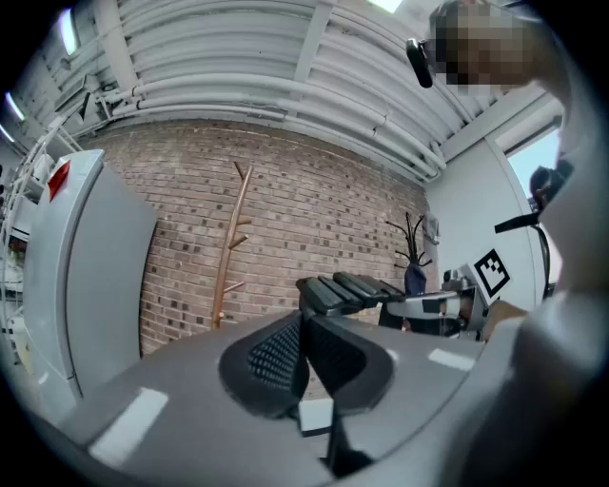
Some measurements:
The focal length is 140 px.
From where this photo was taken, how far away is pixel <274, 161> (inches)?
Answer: 40.1 inches
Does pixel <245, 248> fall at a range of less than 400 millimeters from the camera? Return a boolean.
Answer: False
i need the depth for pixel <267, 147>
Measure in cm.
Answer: 103.5 centimeters
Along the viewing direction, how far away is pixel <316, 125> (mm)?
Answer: 1056 millimeters
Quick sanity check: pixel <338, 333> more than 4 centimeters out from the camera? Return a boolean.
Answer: True
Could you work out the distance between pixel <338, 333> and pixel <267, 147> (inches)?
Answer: 51.6 inches
